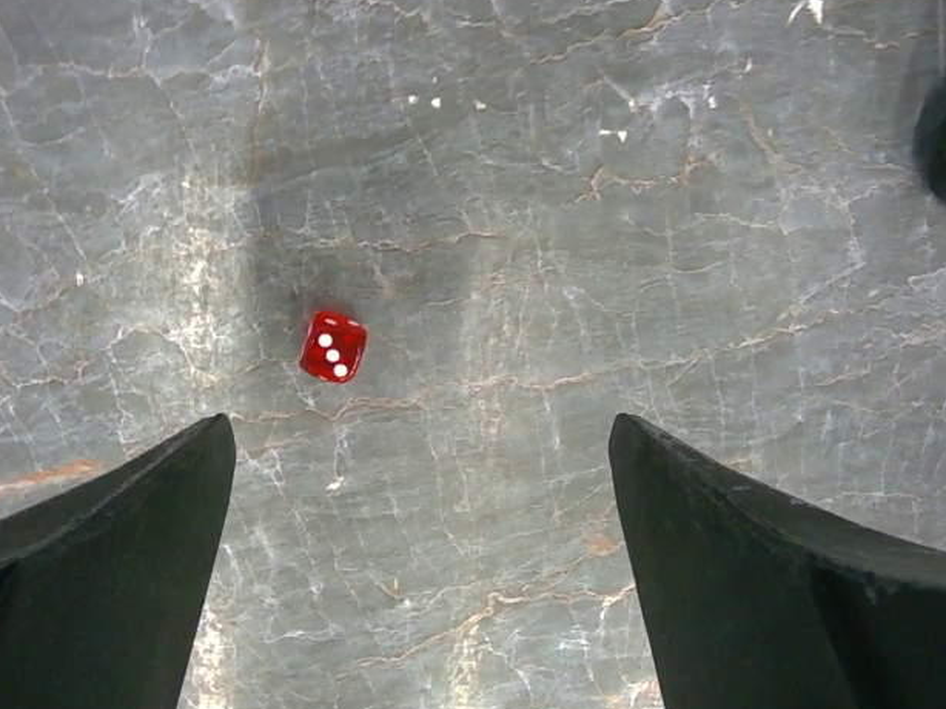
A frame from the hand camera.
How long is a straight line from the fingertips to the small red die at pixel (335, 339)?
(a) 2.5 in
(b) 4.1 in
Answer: a
